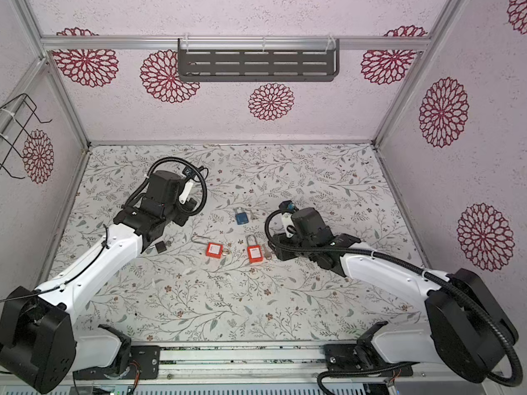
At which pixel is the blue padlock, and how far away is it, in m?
(242, 219), 1.007 m
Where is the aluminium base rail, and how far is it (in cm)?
(309, 359), 77.6 cm
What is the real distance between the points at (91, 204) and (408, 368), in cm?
100.8
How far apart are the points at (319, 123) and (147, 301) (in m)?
0.890
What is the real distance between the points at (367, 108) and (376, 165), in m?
0.215
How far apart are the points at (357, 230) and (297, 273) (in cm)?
25.7
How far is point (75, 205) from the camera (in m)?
1.059
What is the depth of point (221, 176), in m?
1.135
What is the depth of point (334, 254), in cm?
62.1
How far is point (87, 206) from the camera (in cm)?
104.9
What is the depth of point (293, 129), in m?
1.252
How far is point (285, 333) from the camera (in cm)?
80.4
